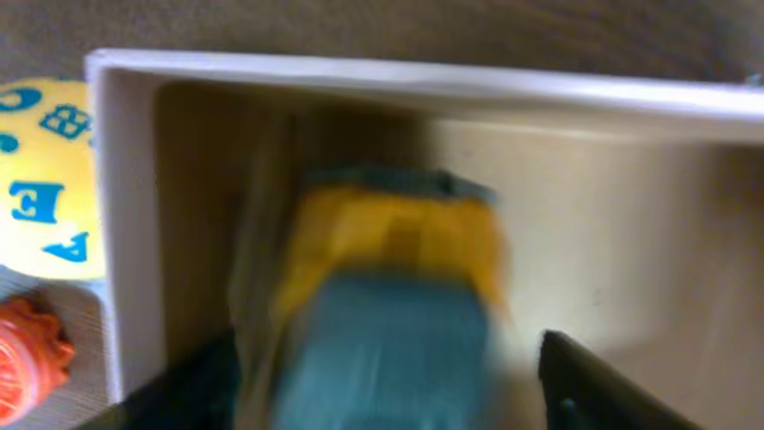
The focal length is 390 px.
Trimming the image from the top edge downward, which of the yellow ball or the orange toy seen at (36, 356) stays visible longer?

the orange toy

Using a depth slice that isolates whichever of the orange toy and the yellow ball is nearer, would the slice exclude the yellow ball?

no

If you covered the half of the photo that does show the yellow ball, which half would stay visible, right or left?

right

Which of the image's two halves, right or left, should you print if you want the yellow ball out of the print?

right

